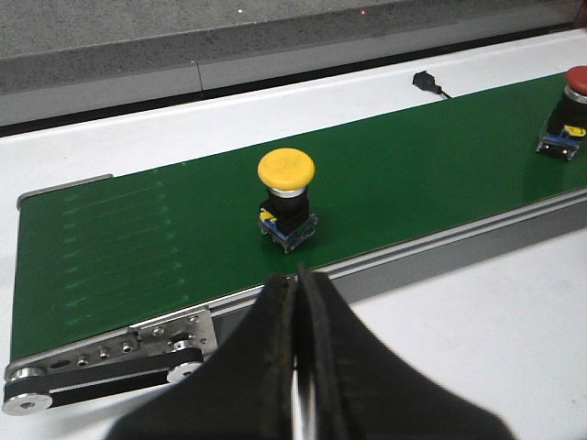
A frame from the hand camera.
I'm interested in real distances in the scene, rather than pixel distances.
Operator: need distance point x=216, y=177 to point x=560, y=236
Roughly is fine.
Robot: 33 centimeters
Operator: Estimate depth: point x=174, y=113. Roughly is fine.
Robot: 57 centimeters
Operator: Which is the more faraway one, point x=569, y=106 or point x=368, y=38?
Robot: point x=368, y=38
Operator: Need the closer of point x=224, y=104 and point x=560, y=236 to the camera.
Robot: point x=560, y=236
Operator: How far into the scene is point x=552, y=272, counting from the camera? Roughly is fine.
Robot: 41 centimeters
